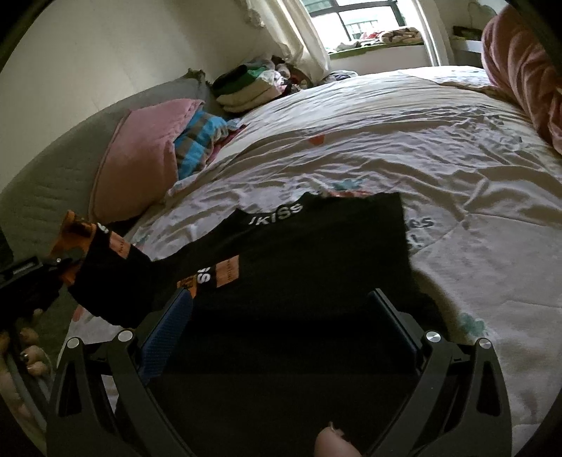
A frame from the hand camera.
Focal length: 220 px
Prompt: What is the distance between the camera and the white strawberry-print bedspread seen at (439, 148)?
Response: around 30.0 cm

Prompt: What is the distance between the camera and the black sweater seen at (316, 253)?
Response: around 26.4 cm

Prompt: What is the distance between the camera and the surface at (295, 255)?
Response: around 27.6 cm

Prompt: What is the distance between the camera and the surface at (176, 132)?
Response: around 70.0 cm

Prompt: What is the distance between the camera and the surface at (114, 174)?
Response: around 60.9 cm

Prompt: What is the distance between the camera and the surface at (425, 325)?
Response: around 14.6 cm

